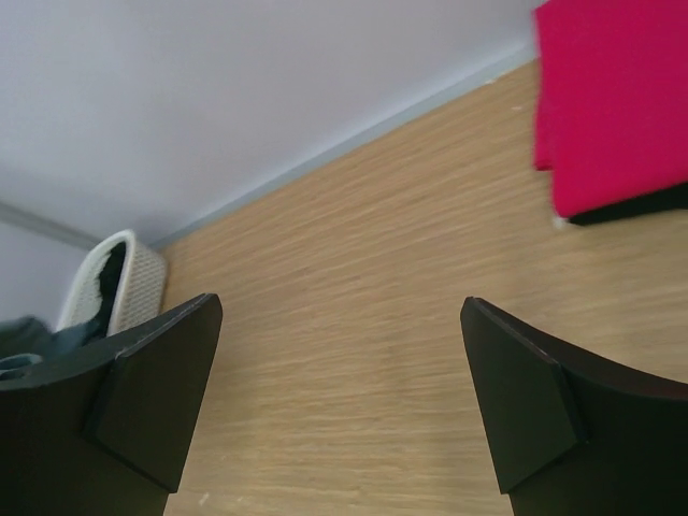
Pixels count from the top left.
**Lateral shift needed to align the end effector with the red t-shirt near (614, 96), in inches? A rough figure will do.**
Relative to the jaws, the side-to-side position of the red t-shirt near (614, 96) is 8 inches to the right.

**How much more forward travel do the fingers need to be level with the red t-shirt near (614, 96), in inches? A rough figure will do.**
Along where the gripper points, the separation between its tips and the red t-shirt near (614, 96) is 8 inches.

